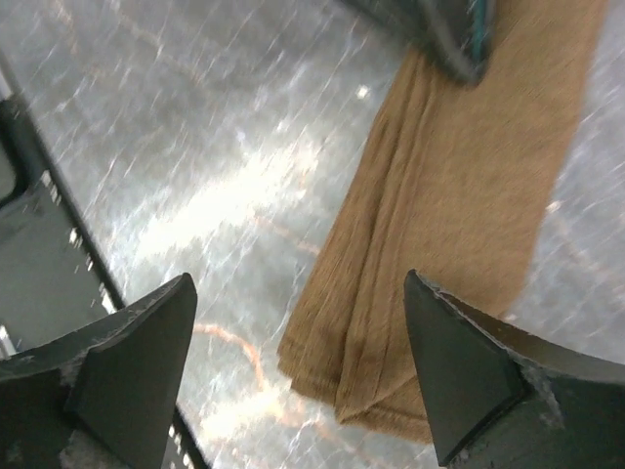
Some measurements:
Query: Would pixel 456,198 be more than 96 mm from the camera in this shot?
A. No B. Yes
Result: B
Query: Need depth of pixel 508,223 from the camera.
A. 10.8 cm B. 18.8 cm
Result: B
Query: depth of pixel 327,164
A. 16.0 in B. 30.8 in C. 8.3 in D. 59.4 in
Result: C
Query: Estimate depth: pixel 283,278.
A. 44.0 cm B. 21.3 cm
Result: B
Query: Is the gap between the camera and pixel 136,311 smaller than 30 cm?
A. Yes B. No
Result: A
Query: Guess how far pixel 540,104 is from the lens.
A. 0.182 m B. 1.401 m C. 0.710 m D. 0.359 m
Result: A
